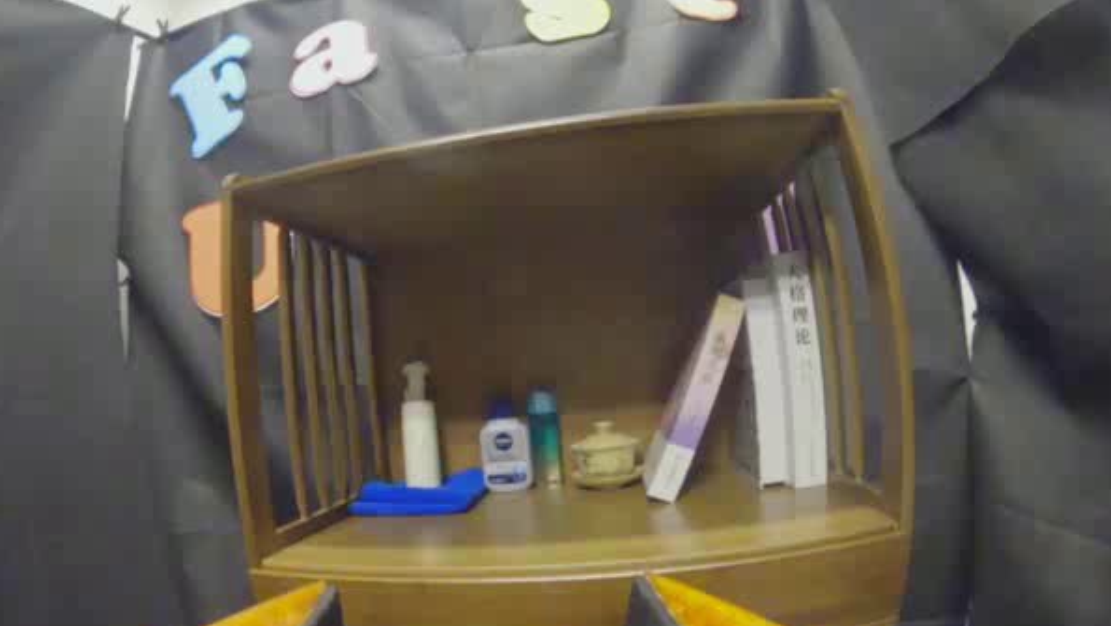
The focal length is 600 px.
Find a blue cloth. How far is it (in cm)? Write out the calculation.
Pixel: (387, 501)
Edge pixels: (349, 506), (484, 487)
Apparent size = sqrt((484 - 349)^2 + (506 - 487)^2) = 136 px
Physical size: about 16.3 cm
Distance = focal length * physical size / apparent size = 600 * 16.3 / 136 = 71.9 cm
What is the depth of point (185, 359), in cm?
119.3
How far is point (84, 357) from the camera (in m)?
1.065
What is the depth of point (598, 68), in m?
1.279
